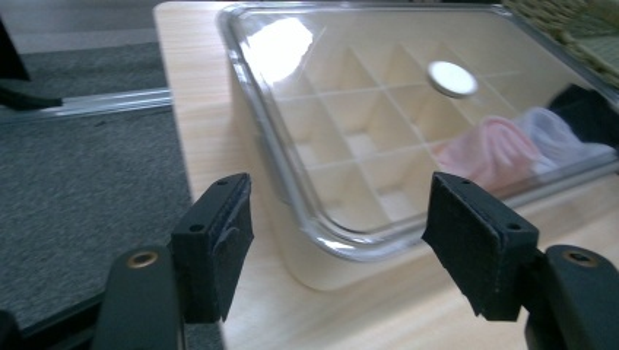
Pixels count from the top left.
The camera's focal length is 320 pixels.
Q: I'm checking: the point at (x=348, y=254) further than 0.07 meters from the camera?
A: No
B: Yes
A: B
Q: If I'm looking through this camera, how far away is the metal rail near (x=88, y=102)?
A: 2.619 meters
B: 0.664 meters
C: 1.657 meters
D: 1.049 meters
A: D
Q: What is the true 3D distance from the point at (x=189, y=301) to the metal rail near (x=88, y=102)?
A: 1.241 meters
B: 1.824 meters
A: A
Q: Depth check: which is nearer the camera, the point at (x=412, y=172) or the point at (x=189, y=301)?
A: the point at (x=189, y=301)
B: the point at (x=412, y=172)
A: A
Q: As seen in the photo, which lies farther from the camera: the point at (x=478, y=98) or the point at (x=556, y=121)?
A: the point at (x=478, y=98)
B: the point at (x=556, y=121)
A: A
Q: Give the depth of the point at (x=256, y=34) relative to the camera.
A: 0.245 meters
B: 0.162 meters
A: A
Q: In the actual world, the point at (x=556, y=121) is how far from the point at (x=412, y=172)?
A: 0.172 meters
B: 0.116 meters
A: B
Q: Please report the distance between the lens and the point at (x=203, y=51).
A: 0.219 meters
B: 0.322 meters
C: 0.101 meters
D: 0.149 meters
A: B
